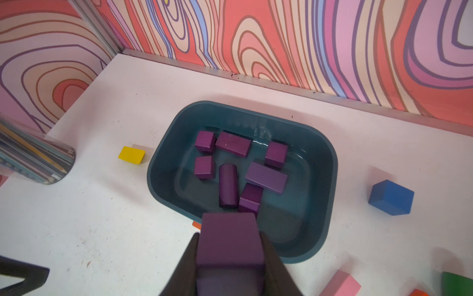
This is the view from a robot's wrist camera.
What's the minimum gripper opening that fits around the long bar near 266,176?
[a] 66 mm
[b] 31 mm
=> b
In the real world, how long is the long bar near 266,176?
[a] 60 mm
[b] 39 mm
=> a
If I drew a straight line from the long bar near 266,176 to the storage bin near 330,179, how long would it be?
[a] 61 mm
[b] 129 mm
[c] 187 mm
[d] 89 mm
=> d
Which one is deeper in the image, the cube near 204,140 or the storage bin near 330,179?
[a] the storage bin
[b] the cube
=> b
